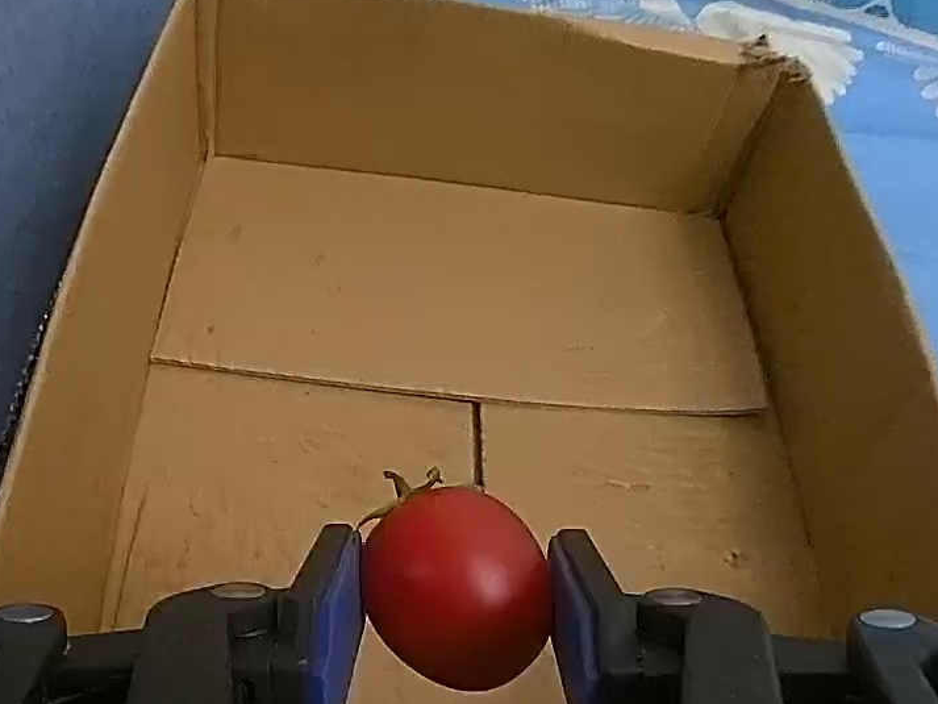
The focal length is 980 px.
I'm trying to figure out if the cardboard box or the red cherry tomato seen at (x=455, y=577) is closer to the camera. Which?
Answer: the red cherry tomato
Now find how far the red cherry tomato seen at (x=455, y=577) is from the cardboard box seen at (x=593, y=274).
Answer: around 33.4 cm
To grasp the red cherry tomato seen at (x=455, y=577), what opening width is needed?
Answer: around 3.2 cm
